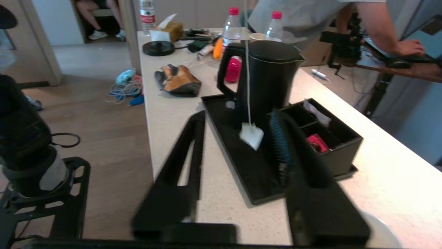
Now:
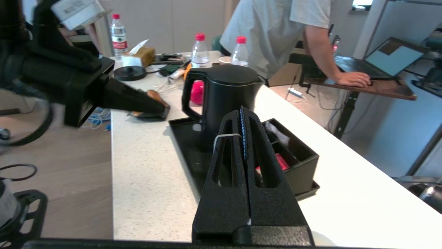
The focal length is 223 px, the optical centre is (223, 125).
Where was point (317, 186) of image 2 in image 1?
[356, 169]
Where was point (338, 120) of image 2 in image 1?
[366, 104]
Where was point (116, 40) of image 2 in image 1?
[145, 13]
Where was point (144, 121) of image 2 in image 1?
[177, 96]
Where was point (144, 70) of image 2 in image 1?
[172, 45]
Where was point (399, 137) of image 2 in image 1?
[433, 125]
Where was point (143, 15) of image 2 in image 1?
out of view
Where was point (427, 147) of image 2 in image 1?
out of view
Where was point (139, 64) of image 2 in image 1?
[168, 39]
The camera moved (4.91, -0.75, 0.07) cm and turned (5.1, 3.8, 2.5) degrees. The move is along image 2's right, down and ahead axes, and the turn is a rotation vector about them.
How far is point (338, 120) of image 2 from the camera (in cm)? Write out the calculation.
Same point in image 1: (366, 104)
Lens distortion: small
Corrected for the turn = (366, 104) rotated by (-5.1, -3.8, -2.5) degrees = (345, 119)
Disparity in x = 345 - 338 = 7 px, too small to triangulate
Estimated depth: about 141.7 cm
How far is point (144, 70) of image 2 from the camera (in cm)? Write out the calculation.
Same point in image 1: (172, 45)
Lens distortion: small
Corrected for the turn = (172, 45) rotated by (-5.1, -3.8, -2.5) degrees = (155, 68)
Disparity in x = 155 - 144 = 11 px
Pixels from centre = 155 - 223 = -68 px
Depth = (focal length * move right - pixels from centre * move ahead) / disparity = (223 * 4.91 - (-68) * 0.07) / 11 = (1094.93 - (-4.76)) / 11 = 1099.69 / 11 = 100.0 cm
